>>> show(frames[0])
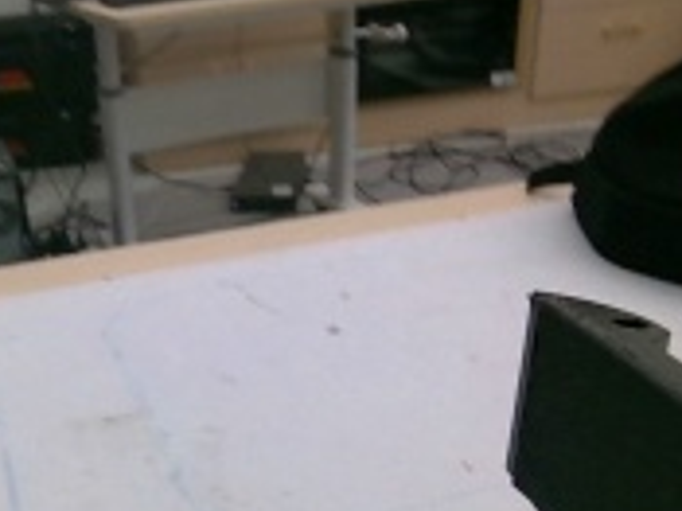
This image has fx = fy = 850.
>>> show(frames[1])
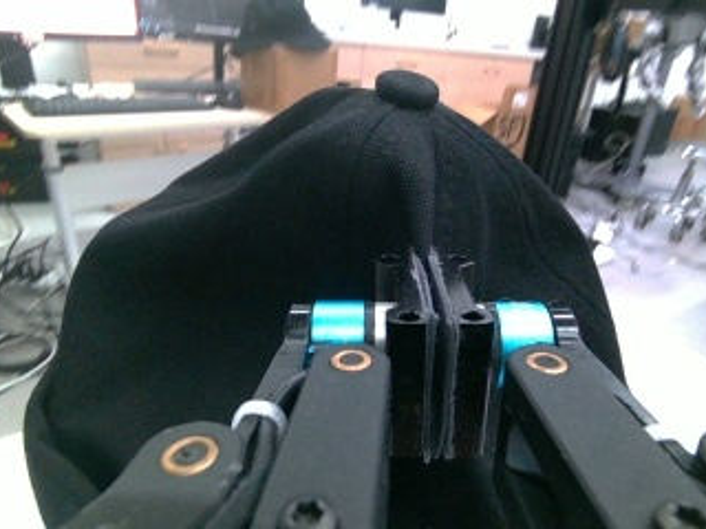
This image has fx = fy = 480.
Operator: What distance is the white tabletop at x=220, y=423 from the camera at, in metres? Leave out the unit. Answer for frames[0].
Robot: 0.30
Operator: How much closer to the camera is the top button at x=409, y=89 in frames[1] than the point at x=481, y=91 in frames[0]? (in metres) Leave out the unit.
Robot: 2.83
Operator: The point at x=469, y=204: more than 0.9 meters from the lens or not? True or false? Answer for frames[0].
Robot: False
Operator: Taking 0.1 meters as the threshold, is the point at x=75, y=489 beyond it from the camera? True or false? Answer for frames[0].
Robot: True
